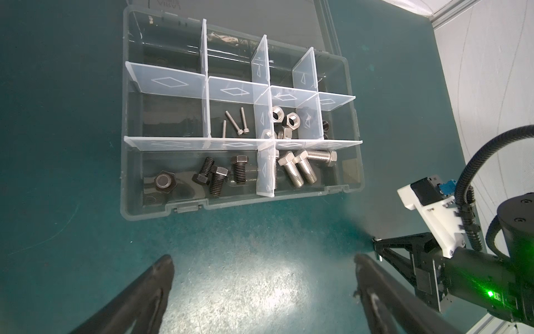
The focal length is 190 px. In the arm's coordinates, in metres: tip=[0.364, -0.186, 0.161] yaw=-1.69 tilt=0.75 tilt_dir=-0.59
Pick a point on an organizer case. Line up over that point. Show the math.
Organizer case: at (127, 173)
Spot straight below the gripper: (213, 227)
Offset right in the image ≈ -0.085 m
Offset up in the image ≈ 0.054 m
Image right, in the arm's axes = (cos(yaw), sin(yaw)) = (cos(-1.69), sin(-1.69)) = (-0.119, -0.993)
Image up, in the arm's axes = (-sin(yaw), cos(yaw)) = (0.993, -0.119)
Move = offset right · image right + offset up · image up = -0.085 · (-0.119, -0.993) + 0.054 · (0.993, -0.119) = (0.064, 0.078) m
New position = tip + move = (0.364, -0.186) + (0.064, 0.078) = (0.428, -0.108) m
Length of the move = √(0.064² + 0.078²) = 0.101 m
Lined up to begin with (within 0.02 m)? 0.101 ≥ 0.02, so no
